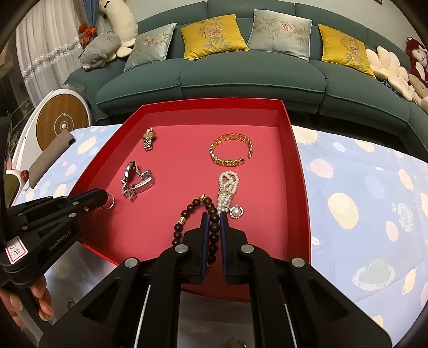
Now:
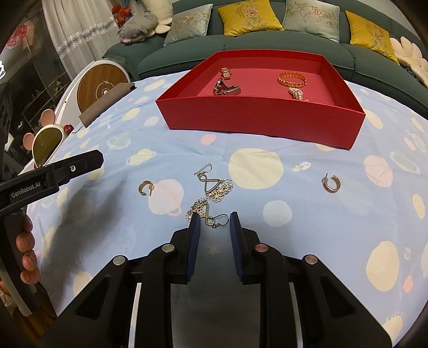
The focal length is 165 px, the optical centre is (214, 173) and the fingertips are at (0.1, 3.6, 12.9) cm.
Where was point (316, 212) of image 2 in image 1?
out of view
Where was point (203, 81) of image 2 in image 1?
[123, 152]
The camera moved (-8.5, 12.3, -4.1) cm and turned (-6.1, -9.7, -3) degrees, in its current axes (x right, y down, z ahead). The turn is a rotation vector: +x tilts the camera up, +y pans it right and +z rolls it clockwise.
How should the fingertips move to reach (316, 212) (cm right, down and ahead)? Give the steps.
Same point in image 1: out of view, so can't triangulate
Depth ≈ 11.4 cm
Right of the camera ≈ 8.4 cm
Down from the camera ≈ 3.2 cm
Offset = (right, down, depth) - fingertips = (8.4, 3.2, 11.4) - (0.1, 3.6, 12.9) = (8.3, -0.4, -1.5) cm
Between the fingers? no
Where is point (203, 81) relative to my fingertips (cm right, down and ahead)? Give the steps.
Same point in image 1: (123, 152)
Lens distortion: too large to triangulate
Depth ≈ 28.1 cm
Right of the camera ≈ -2.0 cm
Down from the camera ≈ -17.7 cm
Offset = (right, down, depth) - fingertips = (-2.0, -17.7, 28.1) - (0.1, 3.6, 12.9) = (-2.1, -21.3, 15.2) cm
Between the fingers? no
